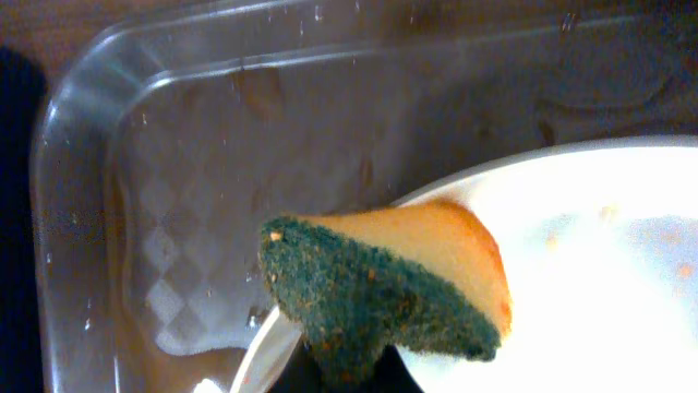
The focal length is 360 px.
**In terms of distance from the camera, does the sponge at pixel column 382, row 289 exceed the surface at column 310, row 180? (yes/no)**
no

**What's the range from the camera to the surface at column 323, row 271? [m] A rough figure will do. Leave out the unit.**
0.07

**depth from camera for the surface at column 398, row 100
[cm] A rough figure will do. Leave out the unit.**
9

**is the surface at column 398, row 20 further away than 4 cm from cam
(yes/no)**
yes

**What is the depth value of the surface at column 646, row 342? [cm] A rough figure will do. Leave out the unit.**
8

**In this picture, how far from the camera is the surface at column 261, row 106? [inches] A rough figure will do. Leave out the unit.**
4

